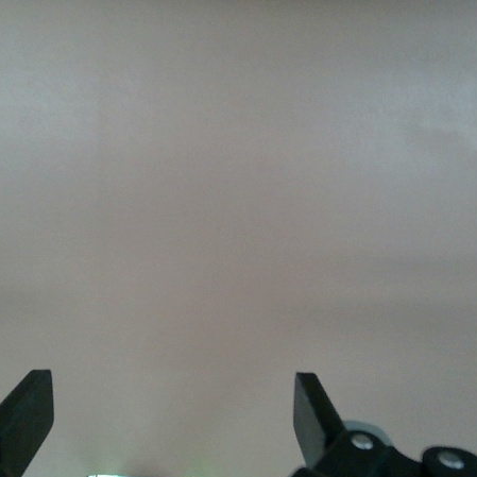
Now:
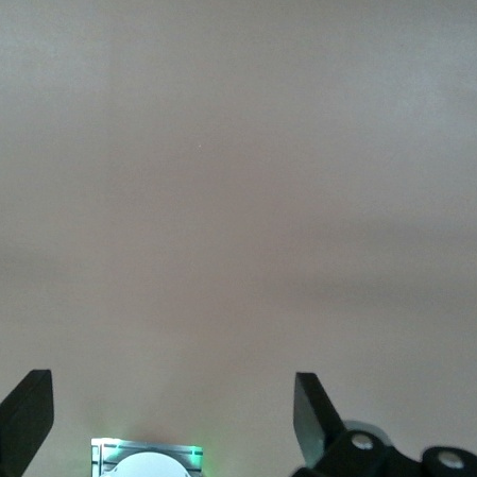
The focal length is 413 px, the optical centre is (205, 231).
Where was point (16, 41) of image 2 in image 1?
[14, 101]
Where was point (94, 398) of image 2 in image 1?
[89, 434]
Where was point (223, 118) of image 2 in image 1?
[203, 162]
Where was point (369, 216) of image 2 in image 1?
[343, 246]
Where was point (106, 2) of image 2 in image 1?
[94, 65]
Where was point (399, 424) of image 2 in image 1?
hidden
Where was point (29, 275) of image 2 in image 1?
[26, 314]
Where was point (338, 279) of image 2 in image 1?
[319, 308]
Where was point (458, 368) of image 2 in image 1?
[443, 391]
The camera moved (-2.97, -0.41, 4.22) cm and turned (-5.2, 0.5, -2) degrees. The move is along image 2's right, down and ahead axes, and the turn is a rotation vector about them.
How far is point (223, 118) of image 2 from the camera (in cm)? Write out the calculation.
In image 1: (203, 162)
Lens distortion: small
Without the rotation = (203, 162) rotated by (5.2, -0.5, 2) degrees = (202, 123)
Disparity in x = 202 - 223 = -21 px
Pixels from centre = 202 - 205 = -3 px
Depth = (focal length * move right - pixels from centre * move ahead) / disparity = (413 * (-2.97) - (-3) * 4.22) / (-21) = (-1226.61 - (-12.66)) / (-21) = -1213.95 / (-21) = 57.8 cm
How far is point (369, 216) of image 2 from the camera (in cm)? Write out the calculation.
In image 1: (343, 246)
Lens distortion: small
Without the rotation = (343, 246) rotated by (5.2, -0.5, 2) degrees = (339, 213)
Disparity in x = 339 - 369 = -30 px
Pixels from centre = 339 - 205 = 134 px
Depth = (focal length * move right - pixels from centre * move ahead) / disparity = (413 * (-2.97) - 134 * 4.22) / (-30) = (-1226.61 - 565.48) / (-30) = -1792.09 / (-30) = 59.7 cm
